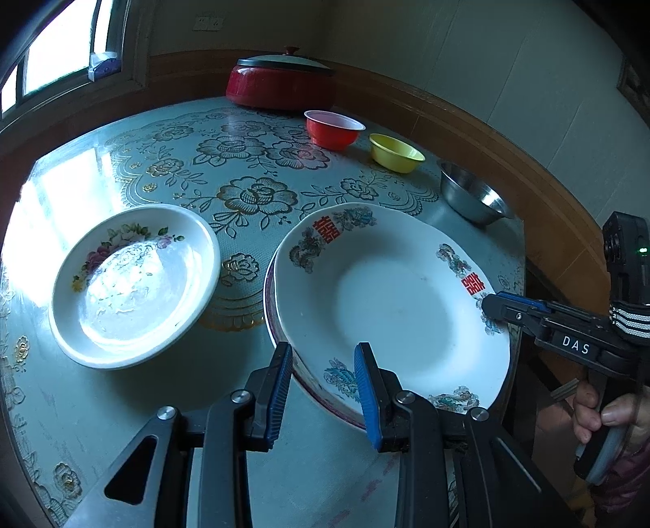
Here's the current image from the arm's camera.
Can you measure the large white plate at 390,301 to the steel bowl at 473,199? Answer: 26.9 cm
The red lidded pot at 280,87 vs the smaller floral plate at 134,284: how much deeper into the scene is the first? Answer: 32.0 cm
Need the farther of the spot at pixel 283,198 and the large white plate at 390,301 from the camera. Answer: The spot at pixel 283,198
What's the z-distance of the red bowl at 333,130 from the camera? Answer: 37.2 cm
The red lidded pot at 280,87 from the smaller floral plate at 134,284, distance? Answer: 58.7 cm
